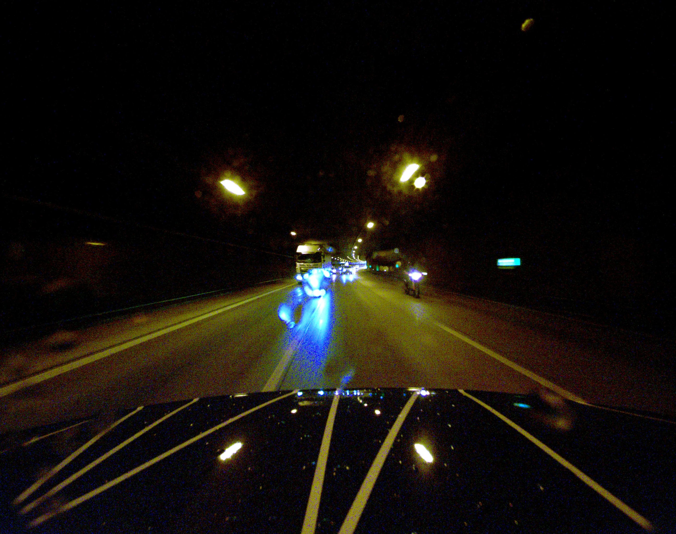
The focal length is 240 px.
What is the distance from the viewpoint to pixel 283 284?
25314mm

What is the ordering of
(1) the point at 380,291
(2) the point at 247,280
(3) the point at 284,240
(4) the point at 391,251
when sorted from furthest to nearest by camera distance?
1. (4) the point at 391,251
2. (3) the point at 284,240
3. (2) the point at 247,280
4. (1) the point at 380,291

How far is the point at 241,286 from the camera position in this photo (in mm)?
20257

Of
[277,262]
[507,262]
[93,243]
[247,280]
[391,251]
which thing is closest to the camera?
[93,243]

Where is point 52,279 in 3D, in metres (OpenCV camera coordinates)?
(-8.45, 0.30, 6.99)

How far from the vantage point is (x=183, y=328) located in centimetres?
696

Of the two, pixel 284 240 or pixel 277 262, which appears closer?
pixel 284 240

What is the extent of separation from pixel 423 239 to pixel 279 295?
44.3 ft

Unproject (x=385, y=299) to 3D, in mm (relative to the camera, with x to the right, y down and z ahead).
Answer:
(2261, 1438, 11572)

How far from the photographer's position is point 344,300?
11.6 metres

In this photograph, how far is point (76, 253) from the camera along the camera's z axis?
25.3 feet

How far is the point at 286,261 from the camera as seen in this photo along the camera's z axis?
37.0 m

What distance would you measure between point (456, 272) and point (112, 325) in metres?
16.9

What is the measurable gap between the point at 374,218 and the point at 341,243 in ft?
53.8

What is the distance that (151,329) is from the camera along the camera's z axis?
22.8ft

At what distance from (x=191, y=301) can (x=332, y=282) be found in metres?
14.9

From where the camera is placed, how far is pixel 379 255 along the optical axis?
158 ft

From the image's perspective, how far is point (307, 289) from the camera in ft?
58.8

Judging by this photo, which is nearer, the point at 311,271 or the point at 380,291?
the point at 380,291

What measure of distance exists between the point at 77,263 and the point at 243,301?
20.2 ft

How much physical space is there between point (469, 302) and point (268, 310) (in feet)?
27.2

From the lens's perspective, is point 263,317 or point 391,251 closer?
point 263,317

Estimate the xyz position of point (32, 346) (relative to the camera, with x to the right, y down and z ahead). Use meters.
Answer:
(-7.26, 1.81, 5.61)
